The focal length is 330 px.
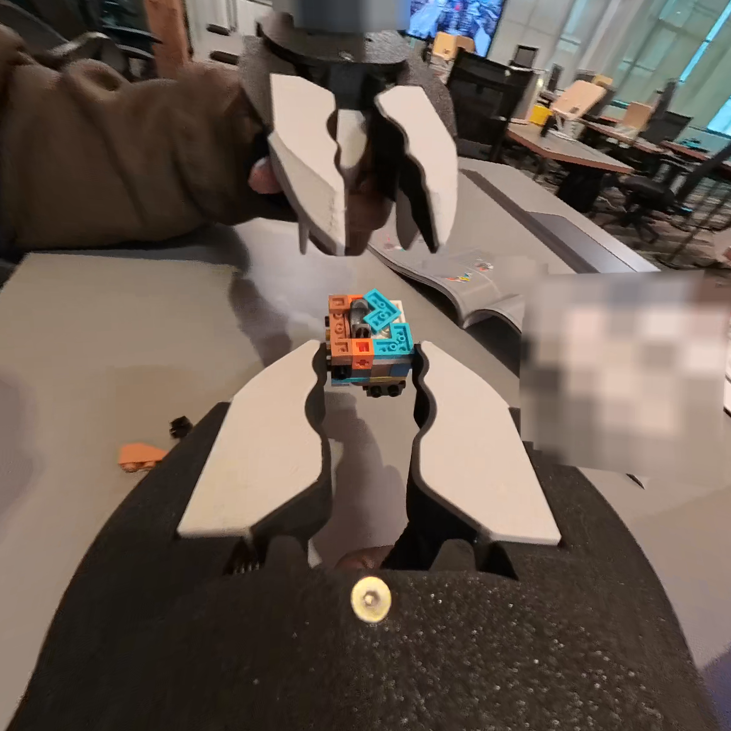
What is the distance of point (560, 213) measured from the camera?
0.61 meters

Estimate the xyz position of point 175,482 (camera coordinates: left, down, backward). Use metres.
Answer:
(0.040, 0.025, -0.072)

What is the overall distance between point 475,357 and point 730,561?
7.66 inches

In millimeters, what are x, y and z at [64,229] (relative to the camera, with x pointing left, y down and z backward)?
(218, -99, -247)

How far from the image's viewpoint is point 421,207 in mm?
137

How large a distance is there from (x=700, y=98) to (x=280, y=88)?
786.0 cm

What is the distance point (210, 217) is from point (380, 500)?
0.856 ft

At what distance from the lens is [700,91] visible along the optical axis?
190.66 inches

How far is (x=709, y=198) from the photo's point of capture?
188.47 inches

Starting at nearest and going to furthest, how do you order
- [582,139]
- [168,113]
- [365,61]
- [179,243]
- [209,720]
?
[209,720]
[365,61]
[168,113]
[179,243]
[582,139]

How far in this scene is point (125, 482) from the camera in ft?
0.53

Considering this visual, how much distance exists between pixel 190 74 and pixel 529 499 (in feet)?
1.06

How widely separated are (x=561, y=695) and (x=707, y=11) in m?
8.33

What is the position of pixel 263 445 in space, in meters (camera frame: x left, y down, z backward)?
(0.024, 0.019, -0.080)

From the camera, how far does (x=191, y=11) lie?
386.3 cm

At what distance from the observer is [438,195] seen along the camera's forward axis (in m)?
0.13

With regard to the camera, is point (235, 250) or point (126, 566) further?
point (235, 250)

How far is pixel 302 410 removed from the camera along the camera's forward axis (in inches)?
3.58

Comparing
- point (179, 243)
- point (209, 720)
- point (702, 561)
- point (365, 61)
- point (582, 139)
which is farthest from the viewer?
point (582, 139)

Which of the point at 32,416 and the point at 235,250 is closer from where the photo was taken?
the point at 32,416

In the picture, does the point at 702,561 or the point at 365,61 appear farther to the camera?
the point at 702,561

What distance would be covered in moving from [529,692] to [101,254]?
350 mm

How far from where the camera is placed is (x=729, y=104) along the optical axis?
15.158 feet
